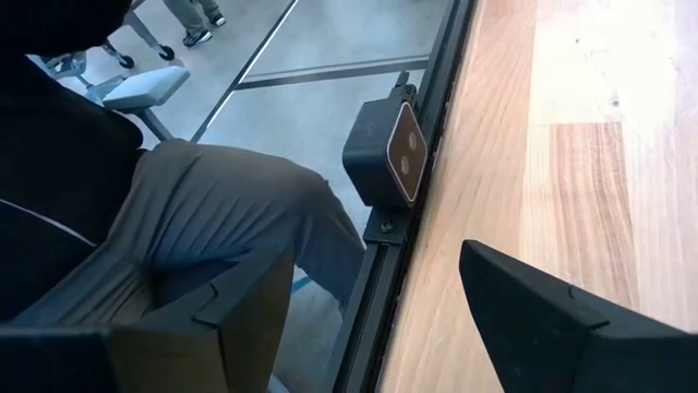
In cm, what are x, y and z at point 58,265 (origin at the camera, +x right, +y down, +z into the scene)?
(-44.8, 11.0, 54.4)

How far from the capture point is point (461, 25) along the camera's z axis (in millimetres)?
306

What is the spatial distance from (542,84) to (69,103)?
2.382 ft

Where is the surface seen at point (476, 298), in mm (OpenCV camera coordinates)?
(35, 28, 95)

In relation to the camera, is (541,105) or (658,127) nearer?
(658,127)

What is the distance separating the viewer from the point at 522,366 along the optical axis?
7.6cm

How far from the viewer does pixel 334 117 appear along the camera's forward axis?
1.665 meters

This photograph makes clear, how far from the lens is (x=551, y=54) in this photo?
0.248 m

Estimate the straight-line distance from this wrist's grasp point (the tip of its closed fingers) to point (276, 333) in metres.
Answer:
0.038

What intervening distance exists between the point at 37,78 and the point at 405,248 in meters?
0.674

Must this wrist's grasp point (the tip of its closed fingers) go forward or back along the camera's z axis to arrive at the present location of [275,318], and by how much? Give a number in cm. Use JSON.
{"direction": "back", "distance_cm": 2.1}

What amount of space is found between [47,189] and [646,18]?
0.729 m

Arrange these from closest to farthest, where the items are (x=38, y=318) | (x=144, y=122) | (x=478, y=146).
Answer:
(x=478, y=146)
(x=38, y=318)
(x=144, y=122)

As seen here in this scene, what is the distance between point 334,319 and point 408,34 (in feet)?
4.903

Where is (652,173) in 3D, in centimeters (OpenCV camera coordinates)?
(15.0, -1.1, 17.3)

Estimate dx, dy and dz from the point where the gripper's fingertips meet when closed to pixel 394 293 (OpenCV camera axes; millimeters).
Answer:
(14, 33, 76)

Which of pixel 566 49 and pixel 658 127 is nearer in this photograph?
pixel 658 127

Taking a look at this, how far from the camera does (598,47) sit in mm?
235

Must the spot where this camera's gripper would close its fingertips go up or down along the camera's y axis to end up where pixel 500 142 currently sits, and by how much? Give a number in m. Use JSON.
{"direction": "up", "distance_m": 0.051}

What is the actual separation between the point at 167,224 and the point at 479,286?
648mm

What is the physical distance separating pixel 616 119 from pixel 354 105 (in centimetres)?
151.7

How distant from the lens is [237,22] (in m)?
2.890

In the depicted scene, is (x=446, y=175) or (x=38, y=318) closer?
(x=446, y=175)

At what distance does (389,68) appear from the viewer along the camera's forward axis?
5.696 feet

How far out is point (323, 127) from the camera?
1.647 meters

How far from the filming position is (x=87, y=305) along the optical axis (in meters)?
0.569

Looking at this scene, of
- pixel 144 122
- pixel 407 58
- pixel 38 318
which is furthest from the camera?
pixel 407 58
